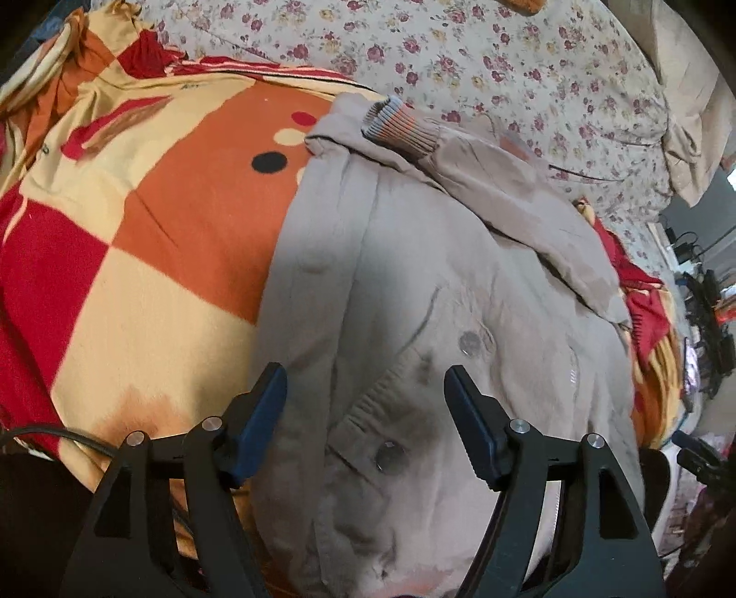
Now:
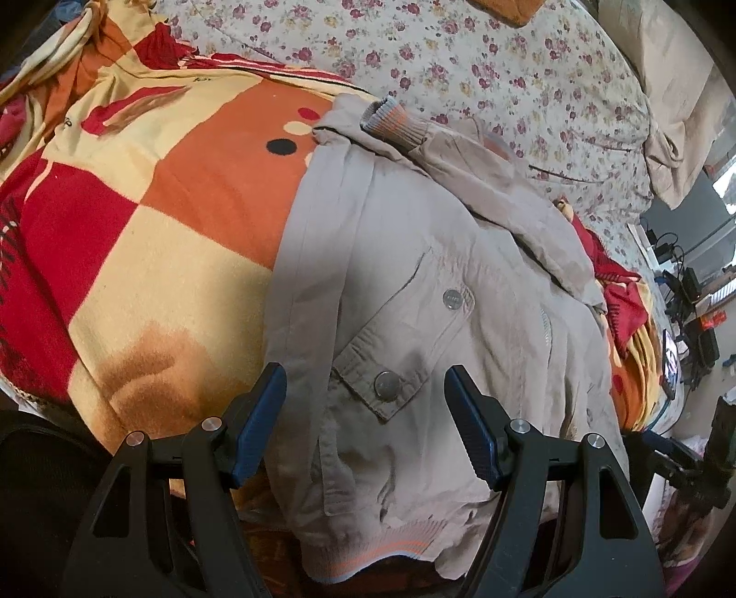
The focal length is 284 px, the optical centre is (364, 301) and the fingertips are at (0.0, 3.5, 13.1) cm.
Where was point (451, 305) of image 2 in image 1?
[468, 351]
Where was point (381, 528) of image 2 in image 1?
[383, 584]
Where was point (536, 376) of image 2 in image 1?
[560, 430]
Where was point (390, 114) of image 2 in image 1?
[395, 117]
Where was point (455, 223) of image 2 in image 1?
[474, 249]
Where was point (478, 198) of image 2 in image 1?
[499, 213]
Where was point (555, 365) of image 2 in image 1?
[580, 409]
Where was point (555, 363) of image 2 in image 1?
[580, 407]
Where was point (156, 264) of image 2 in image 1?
[131, 318]
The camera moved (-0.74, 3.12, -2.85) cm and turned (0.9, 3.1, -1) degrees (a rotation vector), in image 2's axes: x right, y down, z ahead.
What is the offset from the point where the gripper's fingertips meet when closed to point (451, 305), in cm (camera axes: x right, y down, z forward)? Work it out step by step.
Match in image 1: (468, 351)
Lens distortion: small
With the camera's turn undone = (468, 351) rotated by (-0.9, -3.1, 1) degrees = (450, 356)
Disparity in y = 356 - 305 = 51 px
Pixels from centre = 356 - 301 = 55 px
Depth = (focal length * move down - pixels from centre * move ahead) / disparity = (284 * 3.12 - 55 * (-2.85)) / 51 = (886.08 - (-156.75)) / 51 = 1042.83 / 51 = 20.4 cm
Right of the camera: about 6.5 cm
Down from the camera: about 0.3 cm
Offset = (right, down, depth) - fingertips = (6.5, 0.3, 20.4) - (0.0, 3.5, 13.1) = (6.5, -3.2, 7.3) cm
Would the fingertips close on that exact spot? no
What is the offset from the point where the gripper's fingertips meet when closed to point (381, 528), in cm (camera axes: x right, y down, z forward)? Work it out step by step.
Match in image 1: (383, 584)
Lens distortion: too large to triangulate
Estimated depth: about 12.7 cm
Right of the camera: about 1.0 cm
Down from the camera: about 13.3 cm
Offset = (right, down, depth) - fingertips = (1.0, 13.3, 12.7) - (0.0, 3.5, 13.1) = (1.0, 9.8, -0.4) cm
Would the fingertips close on that exact spot? no
